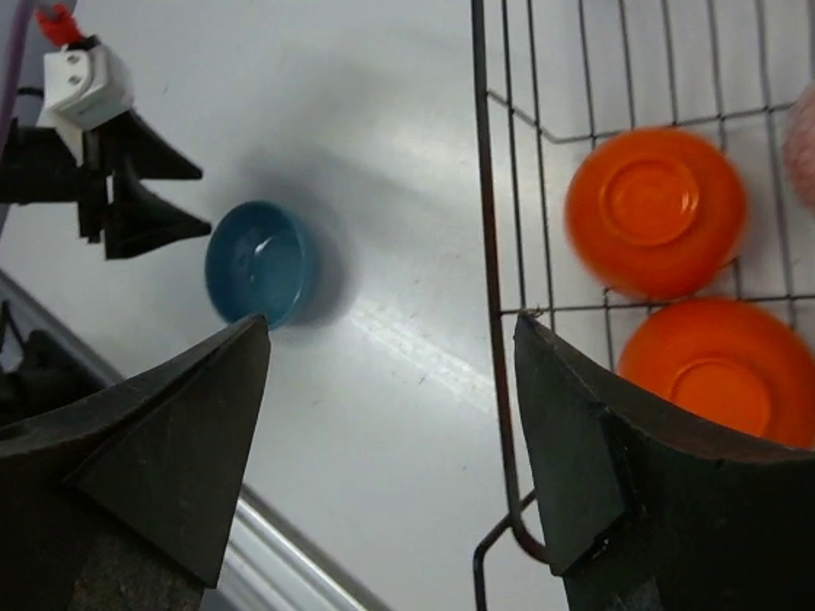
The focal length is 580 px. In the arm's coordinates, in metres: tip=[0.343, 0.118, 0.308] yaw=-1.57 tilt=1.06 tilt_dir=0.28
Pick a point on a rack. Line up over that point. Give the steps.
Rack: at (629, 19)
Where the gripper would land: (590, 327)
Error right in the image ≈ 0.037 m
Error up in the image ≈ 0.219 m
Image right, in the arm's axes = (cos(yaw), sin(yaw)) = (cos(-1.57), sin(-1.57)) = (0.001, -1.000)
Image up, in the arm's axes = (-sin(yaw), cos(yaw)) = (1.000, 0.001)
Move = error right · image right + error up · image up = 0.037 · (0.001, -1.000) + 0.219 · (1.000, 0.001) = (0.219, -0.037) m
New position = tip + move = (0.343, 0.118) + (0.219, -0.037) = (0.562, 0.081) m
Length of the move = √(0.219² + (-0.037)²) = 0.222 m
Lined up to begin with (within 0.02 m)? 0.222 ≥ 0.02, so no
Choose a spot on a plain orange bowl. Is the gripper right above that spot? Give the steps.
Plain orange bowl: at (655, 213)
Where the gripper would land: (590, 327)
Error right in the image ≈ 0.052 m
Error up in the image ≈ 0.063 m
Image right, in the arm's axes = (cos(yaw), sin(yaw)) = (cos(-1.57), sin(-1.57)) = (0.001, -1.000)
Image up, in the arm's axes = (-sin(yaw), cos(yaw)) = (1.000, 0.001)
Move = error right · image right + error up · image up = 0.052 · (0.001, -1.000) + 0.063 · (1.000, 0.001) = (0.063, -0.052) m
New position = tip + move = (0.343, 0.118) + (0.063, -0.052) = (0.406, 0.066) m
Length of the move = √(0.063² + (-0.052)²) = 0.082 m
Lined up (within 0.02 m)? 0.082 ≥ 0.02, so no
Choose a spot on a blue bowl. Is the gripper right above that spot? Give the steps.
Blue bowl: at (260, 271)
Where the gripper would land: (590, 327)
Error right in the image ≈ -0.300 m
Error up in the image ≈ 0.052 m
Image right, in the arm's axes = (cos(yaw), sin(yaw)) = (cos(-1.57), sin(-1.57)) = (0.001, -1.000)
Image up, in the arm's axes = (-sin(yaw), cos(yaw)) = (1.000, 0.001)
Move = error right · image right + error up · image up = -0.300 · (0.001, -1.000) + 0.052 · (1.000, 0.001) = (0.052, 0.300) m
New position = tip + move = (0.343, 0.118) + (0.052, 0.300) = (0.395, 0.418) m
Length of the move = √(0.052² + 0.300²) = 0.304 m
Lined up (within 0.02 m)? 0.304 ≥ 0.02, so no
